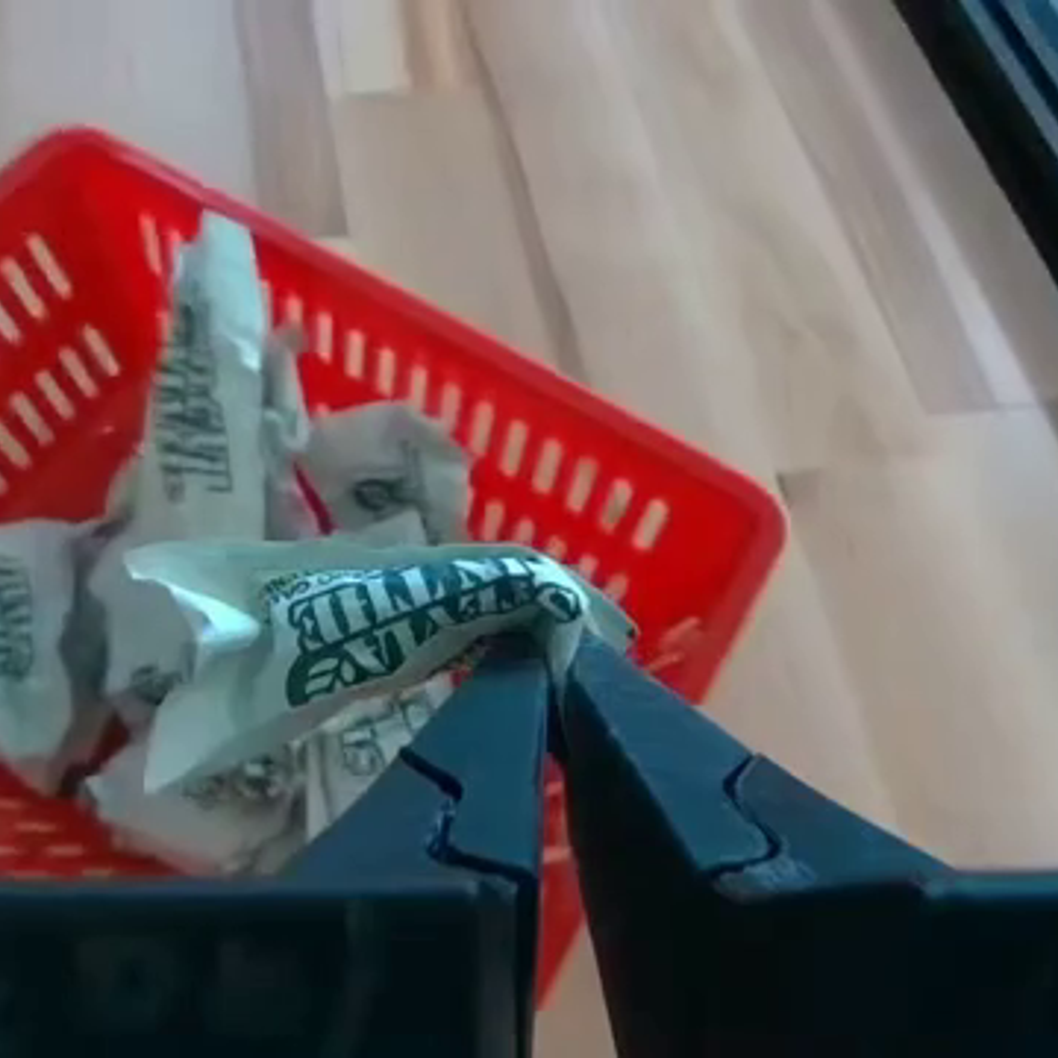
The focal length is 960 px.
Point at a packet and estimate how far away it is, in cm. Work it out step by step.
Pixel: (383, 465)
Edge pixels: (384, 404), (384, 515)
Apparent size = 515 - 404 = 111 px
Actual size ≈ 2.1 cm
Distance from the camera = focal length * actual size / apparent size = 960 * 2.1 / 111 = 18.2 cm
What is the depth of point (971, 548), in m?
0.215
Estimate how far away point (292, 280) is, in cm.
17.2
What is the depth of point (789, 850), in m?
0.060
